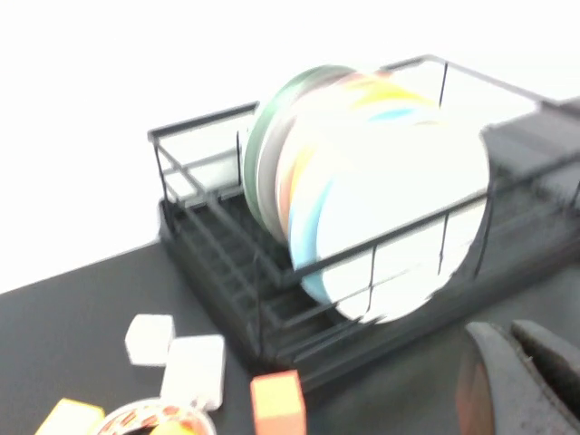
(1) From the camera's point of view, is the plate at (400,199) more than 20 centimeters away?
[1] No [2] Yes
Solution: [2]
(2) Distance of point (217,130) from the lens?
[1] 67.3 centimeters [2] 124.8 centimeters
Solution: [1]
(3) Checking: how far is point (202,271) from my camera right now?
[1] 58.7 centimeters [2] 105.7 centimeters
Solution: [1]
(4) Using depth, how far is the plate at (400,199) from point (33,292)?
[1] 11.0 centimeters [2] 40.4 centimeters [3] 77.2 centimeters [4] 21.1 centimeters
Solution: [2]
